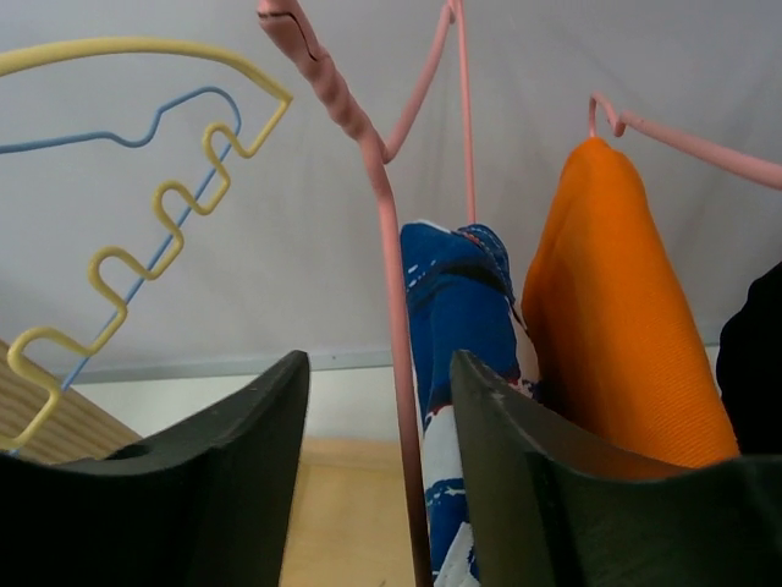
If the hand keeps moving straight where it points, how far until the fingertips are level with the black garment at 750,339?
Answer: 7.3 centimetres.
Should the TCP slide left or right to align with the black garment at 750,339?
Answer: Right.
